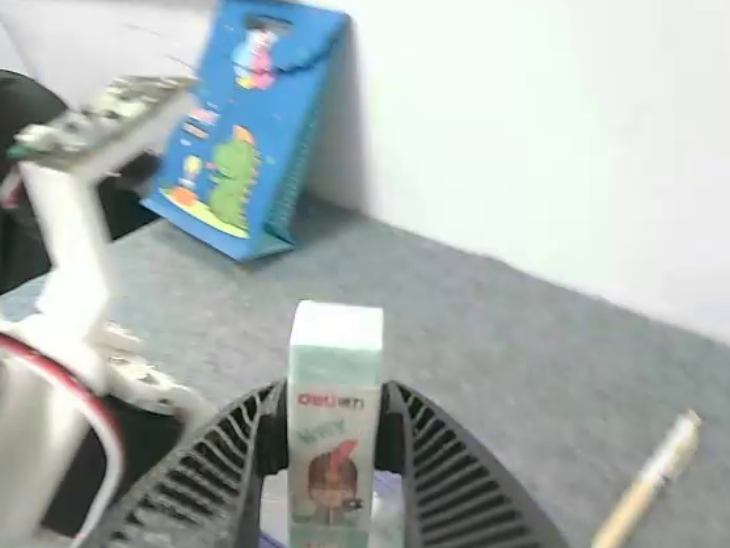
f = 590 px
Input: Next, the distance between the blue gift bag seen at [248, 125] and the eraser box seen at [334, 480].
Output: about 55.7 cm
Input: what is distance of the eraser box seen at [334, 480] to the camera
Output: about 11.9 cm
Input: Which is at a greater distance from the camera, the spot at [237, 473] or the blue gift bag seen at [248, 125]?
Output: the blue gift bag seen at [248, 125]
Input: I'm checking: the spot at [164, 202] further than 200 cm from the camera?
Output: nope
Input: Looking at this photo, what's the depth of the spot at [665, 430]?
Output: about 39.6 cm
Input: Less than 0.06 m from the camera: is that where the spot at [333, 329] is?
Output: nope
